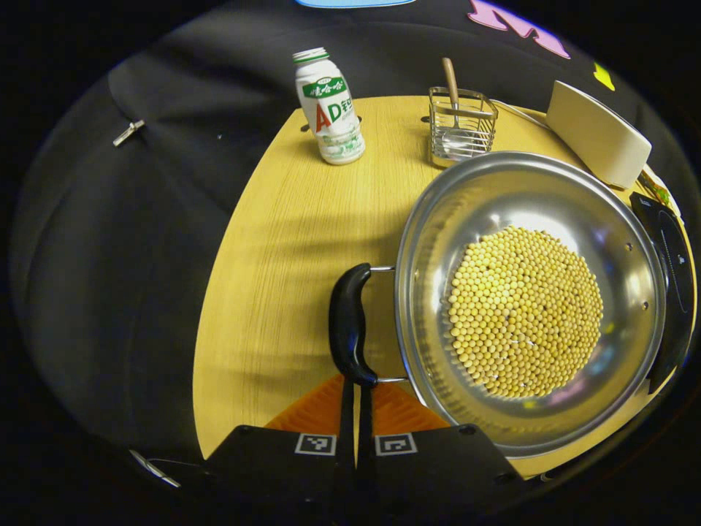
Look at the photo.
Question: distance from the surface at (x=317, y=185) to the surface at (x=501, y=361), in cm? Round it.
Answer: 30 cm

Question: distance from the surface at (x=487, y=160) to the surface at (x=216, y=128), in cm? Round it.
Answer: 66 cm

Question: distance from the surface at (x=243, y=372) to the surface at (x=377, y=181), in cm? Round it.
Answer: 29 cm

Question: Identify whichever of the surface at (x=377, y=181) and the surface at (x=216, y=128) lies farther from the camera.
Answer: the surface at (x=216, y=128)

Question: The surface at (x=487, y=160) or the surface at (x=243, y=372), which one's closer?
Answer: the surface at (x=487, y=160)

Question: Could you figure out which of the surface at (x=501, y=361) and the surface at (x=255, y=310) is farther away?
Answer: the surface at (x=255, y=310)

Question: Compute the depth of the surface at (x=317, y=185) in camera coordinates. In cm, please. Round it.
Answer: 29 cm

